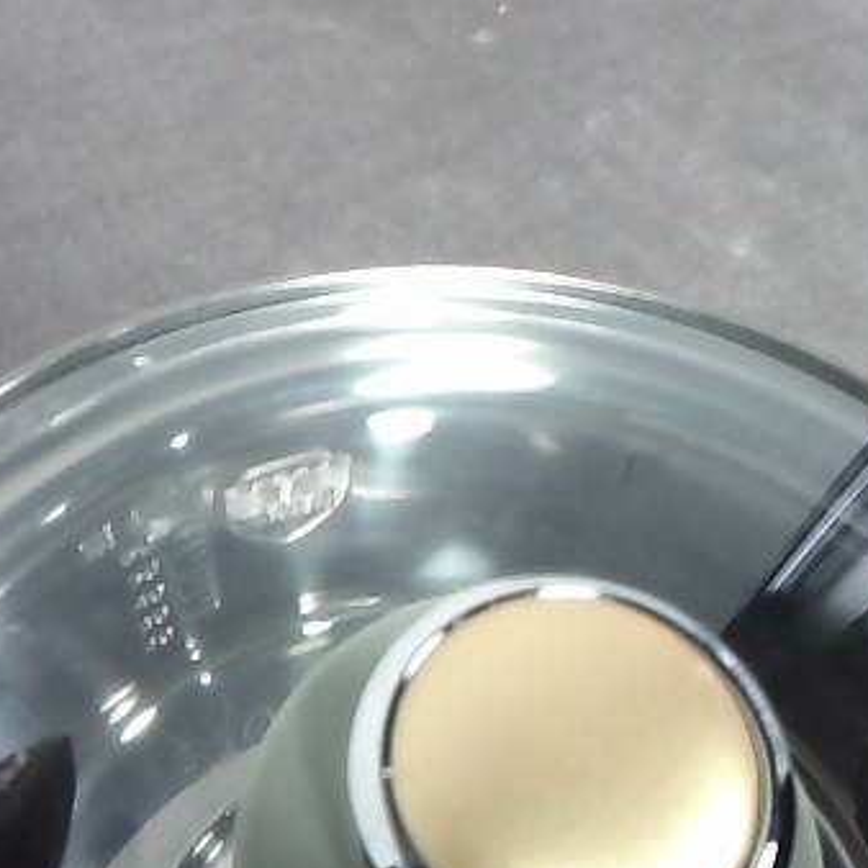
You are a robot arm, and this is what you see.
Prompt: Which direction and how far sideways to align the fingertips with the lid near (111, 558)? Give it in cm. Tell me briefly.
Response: Just about 6.5 centimetres left.

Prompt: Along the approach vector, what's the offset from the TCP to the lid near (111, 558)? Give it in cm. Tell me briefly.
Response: 8.1 centimetres forward.

